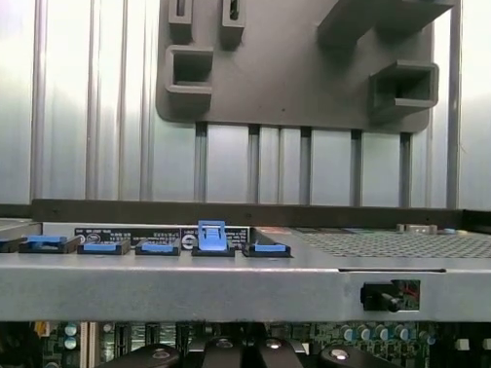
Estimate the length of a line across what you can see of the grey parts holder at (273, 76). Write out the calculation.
Real span ≈ 20.9 cm
Edge pixels: (159, 44), (431, 44)
Span in the image = 431 - 159 = 272 px
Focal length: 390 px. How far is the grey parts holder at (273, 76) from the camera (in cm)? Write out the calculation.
Distance = focal length · real span / span in the image = 390 · 20.9 / 272 = 30.0 cm
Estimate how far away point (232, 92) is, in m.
0.283
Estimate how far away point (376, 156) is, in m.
0.297
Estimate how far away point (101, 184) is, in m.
0.279
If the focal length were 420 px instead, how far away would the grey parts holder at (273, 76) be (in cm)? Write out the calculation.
Distance = focal length · real span / span in the image = 420 · 20.9 / 272 = 32.3 cm
